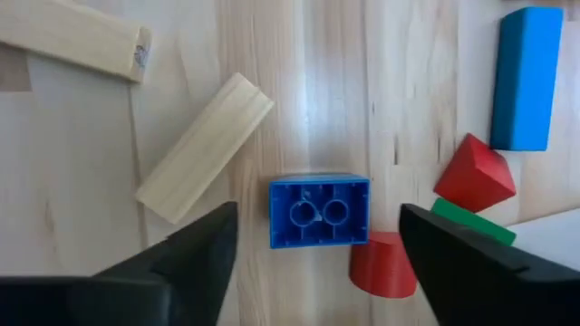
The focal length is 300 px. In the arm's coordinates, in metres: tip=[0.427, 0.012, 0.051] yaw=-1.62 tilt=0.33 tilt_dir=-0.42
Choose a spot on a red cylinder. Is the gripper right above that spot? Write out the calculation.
Red cylinder: pixel (382, 263)
Going straight down, the gripper lands at: (308, 200)
Offset right in the image ~ 0.040 m
Offset up in the image ~ -0.034 m
Image right, in the arm's axes = (cos(yaw), sin(yaw)) = (cos(-1.62), sin(-1.62)) = (-0.049, -0.999)
Image up, in the arm's axes = (-sin(yaw), cos(yaw)) = (0.999, -0.049)
Move = offset right * image right + offset up * image up = 0.040 * (-0.049, -0.999) + (-0.034) * (0.999, -0.049) = (-0.036, -0.038) m
Target = tip + move = (0.427, 0.012) + (-0.036, -0.038) = (0.391, -0.026) m
Length of the move = sqrt((-0.036)**2 + (-0.038)**2) = 0.052 m
Lined up (within 0.02 m)? 0.052 >= 0.02, so no
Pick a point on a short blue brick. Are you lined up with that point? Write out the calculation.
Short blue brick: pixel (319, 210)
Going straight down, the gripper lands at: (308, 200)
Offset right in the image ~ 0.005 m
Offset up in the image ~ -0.005 m
Image right, in the arm's axes = (cos(yaw), sin(yaw)) = (cos(-1.62), sin(-1.62)) = (-0.049, -0.999)
Image up, in the arm's axes = (-sin(yaw), cos(yaw)) = (0.999, -0.049)
Move = offset right * image right + offset up * image up = 0.005 * (-0.049, -0.999) + (-0.005) * (0.999, -0.049) = (-0.005, -0.005) m
Target = tip + move = (0.427, 0.012) + (-0.005, -0.005) = (0.422, 0.007) m
Length of the move = sqrt((-0.005)**2 + (-0.005)**2) = 0.007 m
Lined up (within 0.02 m)? 0.007 < 0.02, so yes
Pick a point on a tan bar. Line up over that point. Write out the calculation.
Tan bar: pixel (203, 148)
Going straight down, the gripper lands at: (308, 200)
Offset right in the image ~ -0.049 m
Offset up in the image ~ 0.025 m
Image right, in the arm's axes = (cos(yaw), sin(yaw)) = (cos(-1.62), sin(-1.62)) = (-0.049, -0.999)
Image up, in the arm's axes = (-sin(yaw), cos(yaw)) = (0.999, -0.049)
Move = offset right * image right + offset up * image up = -0.049 * (-0.049, -0.999) + 0.025 * (0.999, -0.049) = (0.027, 0.048) m
Target = tip + move = (0.427, 0.012) + (0.027, 0.048) = (0.454, 0.060) m
Length of the move = sqrt(0.027**2 + 0.048**2) = 0.055 m
Lined up before the move (within 0.02 m)? 0.055 >= 0.02, so no
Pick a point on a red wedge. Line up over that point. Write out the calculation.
Red wedge: pixel (473, 175)
Going straight down, the gripper lands at: (308, 200)
Offset right in the image ~ 0.090 m
Offset up in the image ~ 0.011 m
Image right, in the arm's axes = (cos(yaw), sin(yaw)) = (cos(-1.62), sin(-1.62)) = (-0.049, -0.999)
Image up, in the arm's axes = (-sin(yaw), cos(yaw)) = (0.999, -0.049)
Move = offset right * image right + offset up * image up = 0.090 * (-0.049, -0.999) + 0.011 * (0.999, -0.049) = (0.007, -0.090) m
Target = tip + move = (0.427, 0.012) + (0.007, -0.090) = (0.434, -0.078) m
Length of the move = sqrt(0.007**2 + (-0.090)**2) = 0.090 m
Lined up before the move (within 0.02 m)? 0.090 >= 0.02, so no
